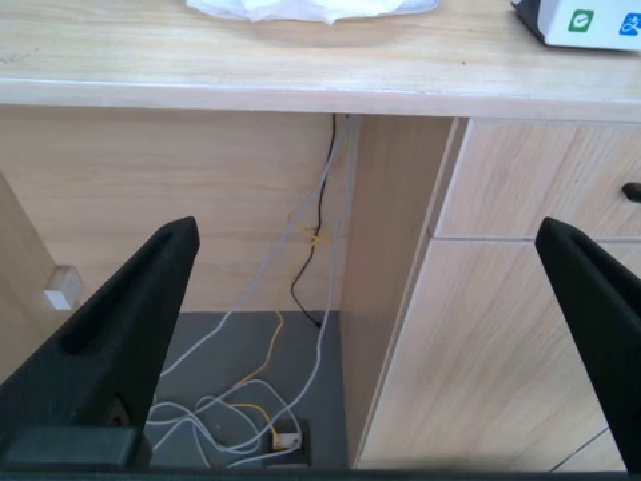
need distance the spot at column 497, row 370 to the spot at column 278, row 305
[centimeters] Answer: Roughly 73.9 cm
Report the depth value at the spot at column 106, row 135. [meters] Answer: Roughly 0.854 m
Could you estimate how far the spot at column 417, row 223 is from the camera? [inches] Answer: Roughly 17.8 in
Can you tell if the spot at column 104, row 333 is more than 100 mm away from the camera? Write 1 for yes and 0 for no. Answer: 0
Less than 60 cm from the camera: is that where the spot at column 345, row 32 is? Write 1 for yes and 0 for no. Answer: 1
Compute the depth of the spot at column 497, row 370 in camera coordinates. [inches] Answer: Roughly 23.4 in
